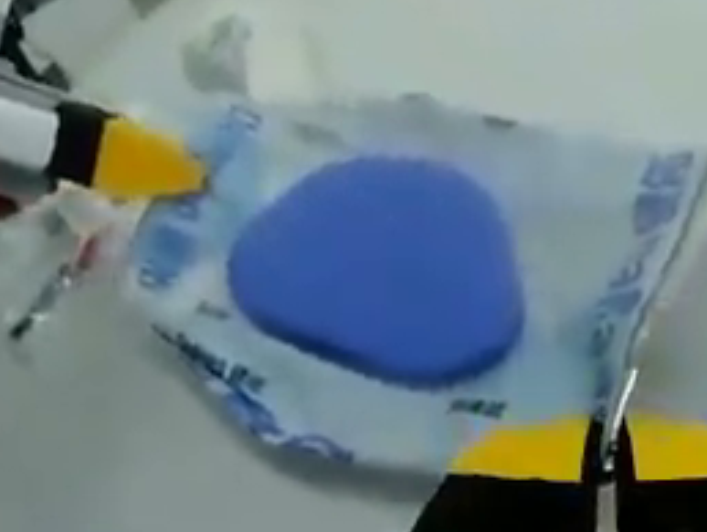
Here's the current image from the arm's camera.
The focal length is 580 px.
depth to the spot at column 97, row 168 (metres): 0.21
Distance (the spot at column 546, row 253, the spot at column 160, row 6) (metres): 0.80
farther from lens, the spot at column 612, row 352 or the spot at column 546, row 253: spot at column 546, row 253
